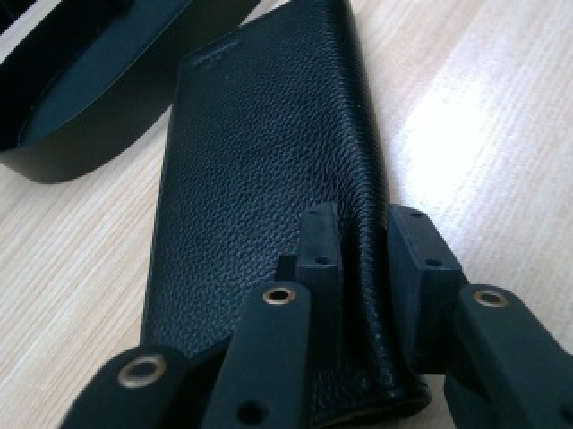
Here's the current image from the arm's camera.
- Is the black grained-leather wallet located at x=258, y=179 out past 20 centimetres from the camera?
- No.
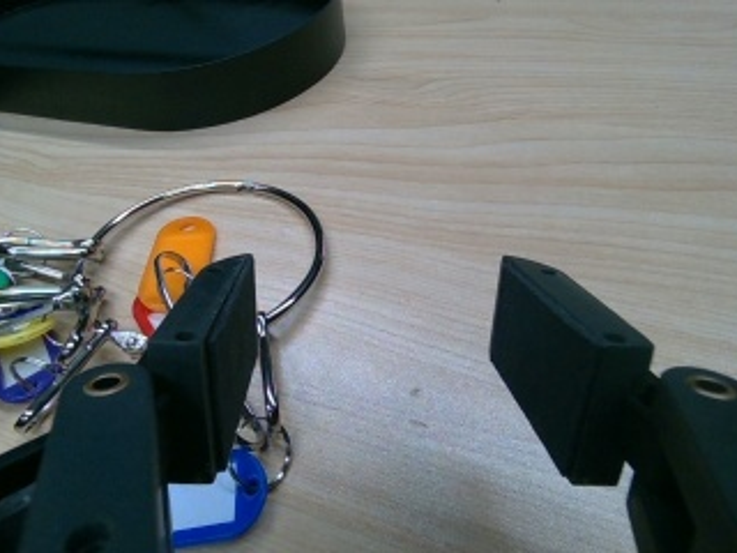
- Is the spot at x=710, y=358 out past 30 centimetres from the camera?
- No.
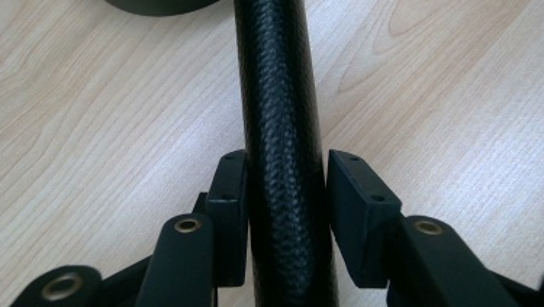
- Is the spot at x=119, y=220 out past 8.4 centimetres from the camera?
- Yes.
